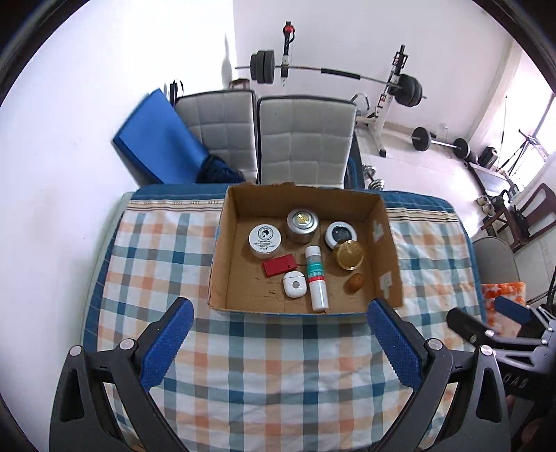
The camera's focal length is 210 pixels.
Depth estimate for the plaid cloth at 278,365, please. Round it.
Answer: 36 centimetres
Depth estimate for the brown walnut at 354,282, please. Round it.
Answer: 42 centimetres
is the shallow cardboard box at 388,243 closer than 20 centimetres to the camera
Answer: No
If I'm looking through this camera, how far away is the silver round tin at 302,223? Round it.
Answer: 46 centimetres
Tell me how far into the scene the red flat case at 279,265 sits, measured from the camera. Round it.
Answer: 45 centimetres
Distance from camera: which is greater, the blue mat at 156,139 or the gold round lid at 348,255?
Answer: The blue mat
